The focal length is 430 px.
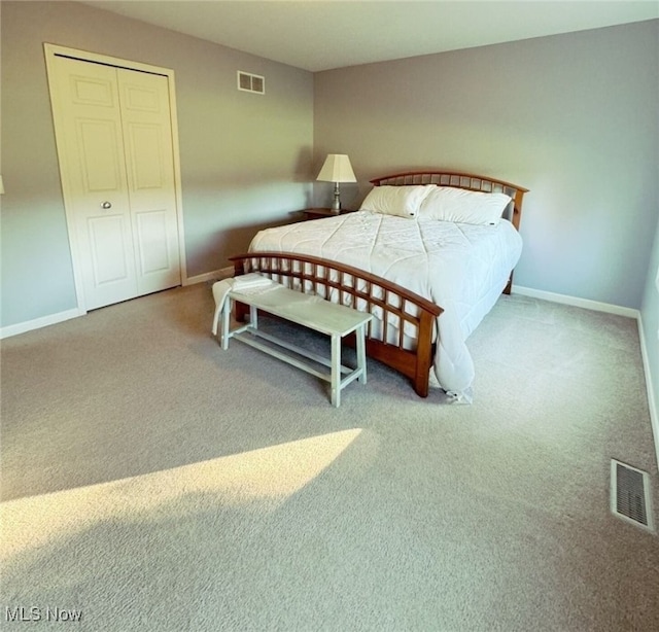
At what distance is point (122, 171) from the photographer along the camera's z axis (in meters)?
3.73

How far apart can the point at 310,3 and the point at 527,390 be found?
3.04 metres

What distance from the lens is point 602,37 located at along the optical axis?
11.4 feet

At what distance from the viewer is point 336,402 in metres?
2.43

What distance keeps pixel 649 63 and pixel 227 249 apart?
4.14 meters

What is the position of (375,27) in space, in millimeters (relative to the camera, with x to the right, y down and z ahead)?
(381, -2404, 3570)

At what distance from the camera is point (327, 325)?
2422mm

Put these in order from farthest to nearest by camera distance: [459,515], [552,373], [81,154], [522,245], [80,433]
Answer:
[522,245], [81,154], [552,373], [80,433], [459,515]

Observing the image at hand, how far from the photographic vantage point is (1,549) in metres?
1.55

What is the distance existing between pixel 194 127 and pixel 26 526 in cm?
370

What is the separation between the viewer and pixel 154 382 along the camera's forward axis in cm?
266

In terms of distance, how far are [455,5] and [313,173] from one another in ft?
9.66

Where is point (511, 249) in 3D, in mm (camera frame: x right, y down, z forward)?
(1579, -577, 3729)

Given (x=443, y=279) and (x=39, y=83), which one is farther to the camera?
(x=39, y=83)

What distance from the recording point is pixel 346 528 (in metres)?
1.66

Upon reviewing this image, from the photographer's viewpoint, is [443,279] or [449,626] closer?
[449,626]

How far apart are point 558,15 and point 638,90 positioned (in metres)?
0.89

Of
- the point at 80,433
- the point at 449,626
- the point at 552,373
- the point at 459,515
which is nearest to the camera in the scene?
the point at 449,626

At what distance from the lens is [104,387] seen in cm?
259

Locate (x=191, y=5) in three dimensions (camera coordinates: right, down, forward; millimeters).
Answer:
(-1028, -2304, 3184)

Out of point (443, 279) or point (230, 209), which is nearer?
point (443, 279)

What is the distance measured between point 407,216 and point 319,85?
2398 millimetres

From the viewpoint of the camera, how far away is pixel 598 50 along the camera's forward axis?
3.51 metres
